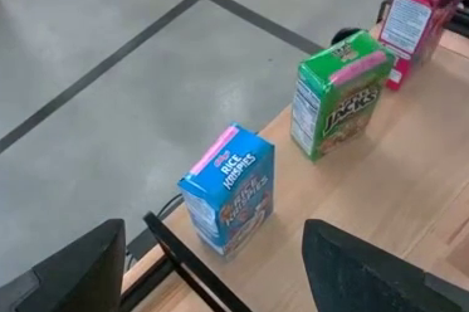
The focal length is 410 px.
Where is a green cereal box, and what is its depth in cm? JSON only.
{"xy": [343, 74], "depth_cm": 34.6}
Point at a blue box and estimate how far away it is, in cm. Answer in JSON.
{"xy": [228, 183], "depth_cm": 30.9}
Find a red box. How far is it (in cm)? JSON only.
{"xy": [415, 20], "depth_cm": 39.4}
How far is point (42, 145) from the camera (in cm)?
188.1
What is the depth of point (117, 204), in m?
1.653
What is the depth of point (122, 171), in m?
1.729
